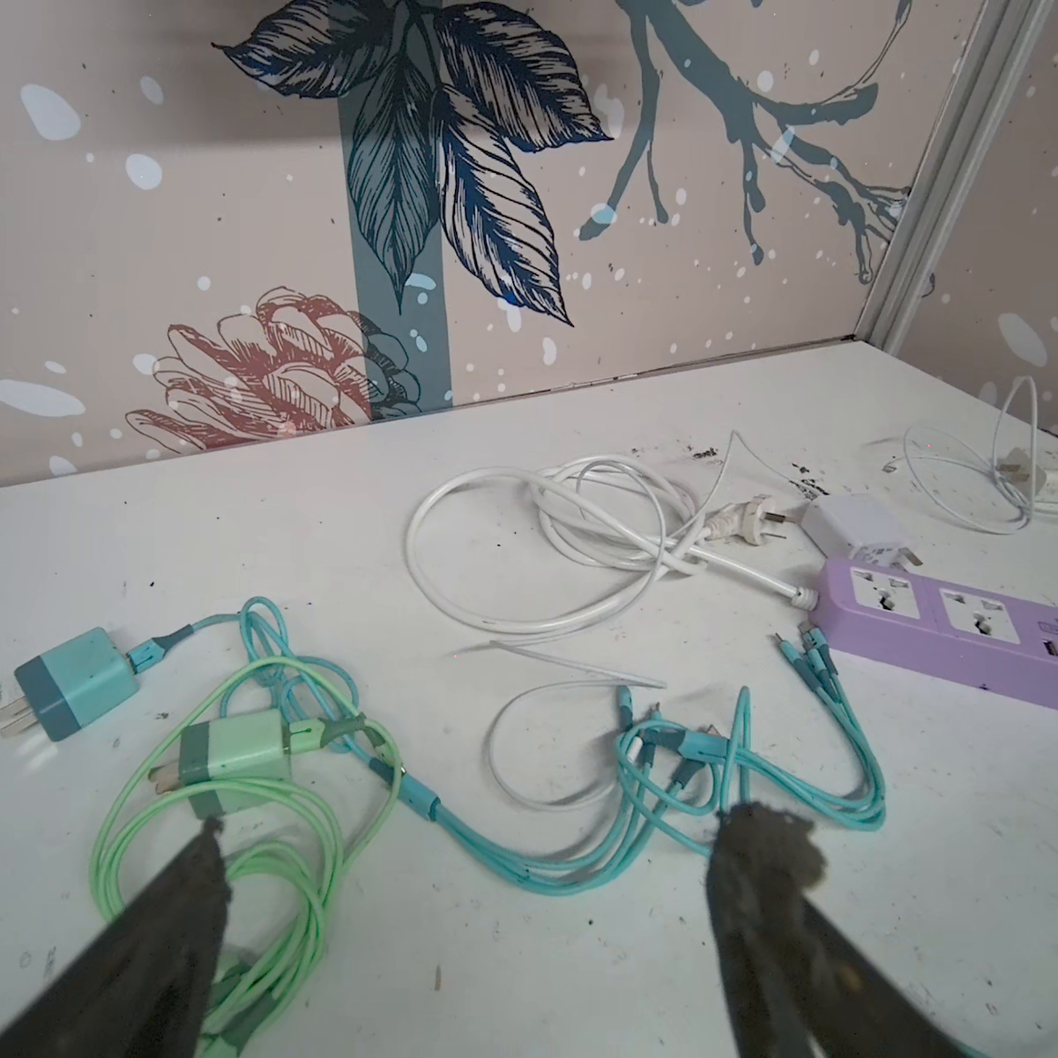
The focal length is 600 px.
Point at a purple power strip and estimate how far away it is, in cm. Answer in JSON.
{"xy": [1032, 651], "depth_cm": 32.8}
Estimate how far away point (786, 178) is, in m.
0.630
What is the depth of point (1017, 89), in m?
0.592
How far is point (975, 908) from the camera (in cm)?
26.1
